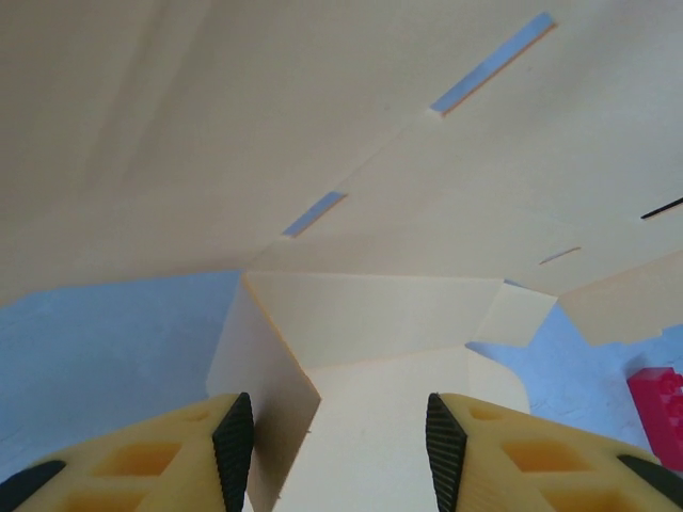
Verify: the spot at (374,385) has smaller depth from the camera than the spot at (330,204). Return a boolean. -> false
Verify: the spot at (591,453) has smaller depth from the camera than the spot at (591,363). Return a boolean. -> true
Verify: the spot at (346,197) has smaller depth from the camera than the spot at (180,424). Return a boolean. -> false
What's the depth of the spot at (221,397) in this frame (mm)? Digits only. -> 85
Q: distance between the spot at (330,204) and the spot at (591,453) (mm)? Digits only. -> 71
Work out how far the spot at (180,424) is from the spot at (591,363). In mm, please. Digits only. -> 301
